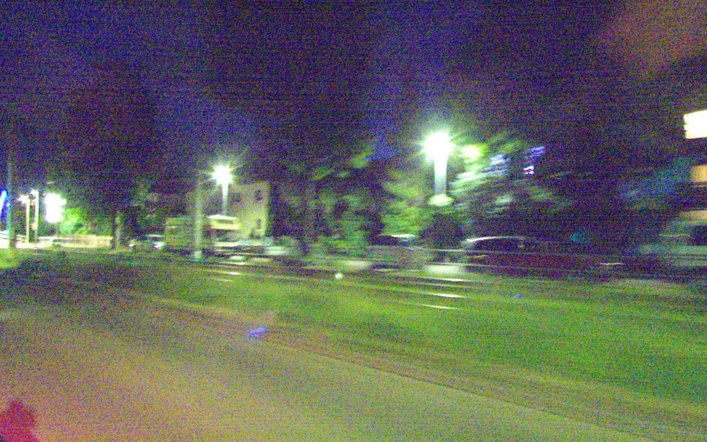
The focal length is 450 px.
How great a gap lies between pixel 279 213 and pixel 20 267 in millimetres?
18146

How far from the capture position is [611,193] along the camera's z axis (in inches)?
727

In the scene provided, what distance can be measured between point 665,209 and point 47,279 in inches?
1144

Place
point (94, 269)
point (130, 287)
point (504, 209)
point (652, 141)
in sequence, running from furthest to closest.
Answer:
point (652, 141)
point (504, 209)
point (94, 269)
point (130, 287)

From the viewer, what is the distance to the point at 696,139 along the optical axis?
25103 mm

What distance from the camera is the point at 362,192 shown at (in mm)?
29071

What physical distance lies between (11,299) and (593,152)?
2070cm

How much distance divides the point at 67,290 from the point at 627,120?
88.5 ft

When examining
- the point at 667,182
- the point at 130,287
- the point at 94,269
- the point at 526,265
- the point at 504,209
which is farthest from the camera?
the point at 667,182

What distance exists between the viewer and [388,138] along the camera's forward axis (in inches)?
1115

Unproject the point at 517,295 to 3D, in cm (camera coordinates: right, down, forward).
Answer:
(365, 161, 1000)

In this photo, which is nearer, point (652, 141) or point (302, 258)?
point (302, 258)

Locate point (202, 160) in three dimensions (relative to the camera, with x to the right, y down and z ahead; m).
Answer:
(-8.76, -3.41, 25.98)

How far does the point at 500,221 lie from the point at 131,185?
92.8 feet

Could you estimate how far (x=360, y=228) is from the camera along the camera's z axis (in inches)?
1190

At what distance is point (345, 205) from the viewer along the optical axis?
27858 millimetres

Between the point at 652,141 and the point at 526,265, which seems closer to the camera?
the point at 526,265

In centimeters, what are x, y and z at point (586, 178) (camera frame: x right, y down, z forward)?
(941, -168, 1812)

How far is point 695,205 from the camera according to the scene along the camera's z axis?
24058 millimetres

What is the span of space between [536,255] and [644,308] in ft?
19.0

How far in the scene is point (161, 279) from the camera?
10.2 m

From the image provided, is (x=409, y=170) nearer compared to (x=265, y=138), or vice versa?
(x=265, y=138)

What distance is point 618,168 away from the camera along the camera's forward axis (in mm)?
18621
